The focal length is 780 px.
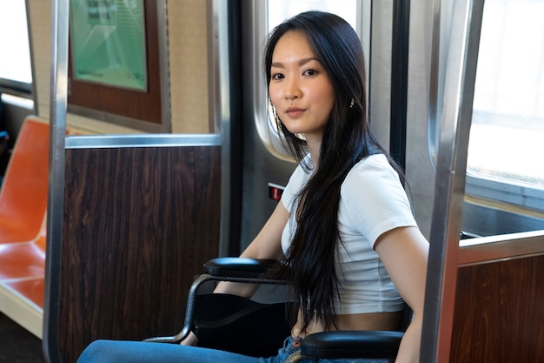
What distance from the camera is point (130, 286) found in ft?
9.75

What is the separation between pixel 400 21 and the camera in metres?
2.29

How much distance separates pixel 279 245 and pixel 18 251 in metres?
2.05

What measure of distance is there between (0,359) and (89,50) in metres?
1.72

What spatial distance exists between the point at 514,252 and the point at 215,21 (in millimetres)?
1874

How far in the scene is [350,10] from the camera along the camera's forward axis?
8.38ft

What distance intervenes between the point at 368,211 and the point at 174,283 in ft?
5.03

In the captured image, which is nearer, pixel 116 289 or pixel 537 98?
pixel 537 98

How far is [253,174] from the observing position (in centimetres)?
318

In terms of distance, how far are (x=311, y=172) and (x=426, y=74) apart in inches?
18.2

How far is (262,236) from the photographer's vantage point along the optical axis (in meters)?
2.35

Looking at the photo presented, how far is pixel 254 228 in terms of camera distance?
3236 millimetres

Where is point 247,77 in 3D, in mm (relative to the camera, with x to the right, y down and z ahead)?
(-100, -422, 3137)

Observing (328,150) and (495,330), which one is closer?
(495,330)

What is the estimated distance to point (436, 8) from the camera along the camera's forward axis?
7.10 feet

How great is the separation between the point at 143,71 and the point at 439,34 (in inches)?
77.9

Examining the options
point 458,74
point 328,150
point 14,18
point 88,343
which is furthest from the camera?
point 14,18

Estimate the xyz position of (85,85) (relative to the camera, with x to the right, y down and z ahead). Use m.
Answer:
(-1.06, -0.54, 4.42)

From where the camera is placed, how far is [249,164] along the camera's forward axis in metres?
3.19

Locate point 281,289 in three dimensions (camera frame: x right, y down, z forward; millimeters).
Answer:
(40, 429, 3086)

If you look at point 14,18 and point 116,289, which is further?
point 14,18

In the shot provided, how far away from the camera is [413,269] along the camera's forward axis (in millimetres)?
1629

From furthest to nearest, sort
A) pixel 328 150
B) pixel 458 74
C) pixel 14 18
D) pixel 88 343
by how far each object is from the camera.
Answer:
pixel 14 18
pixel 88 343
pixel 328 150
pixel 458 74
